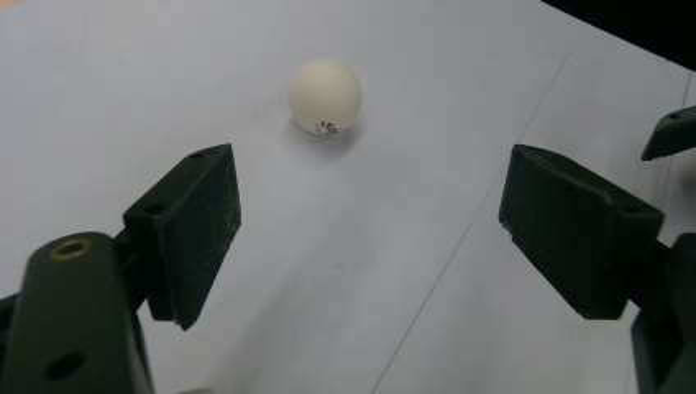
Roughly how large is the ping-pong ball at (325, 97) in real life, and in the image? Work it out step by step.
Real size ≈ 3.8 cm
Edges: (325, 58), (325, 133)
Size in pixels = 133 - 58 = 75 px
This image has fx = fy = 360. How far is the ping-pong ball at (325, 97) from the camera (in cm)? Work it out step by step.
Distance from the camera = focal length · real size / size in pixels = 360 · 3.8 / 75 = 18.2 cm
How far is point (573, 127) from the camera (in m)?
0.246
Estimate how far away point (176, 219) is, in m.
0.072
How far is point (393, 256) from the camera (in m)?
0.171
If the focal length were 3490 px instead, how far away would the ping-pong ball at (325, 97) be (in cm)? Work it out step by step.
Distance from the camera = focal length · real size / size in pixels = 3490 · 3.8 / 75 = 176.8 cm
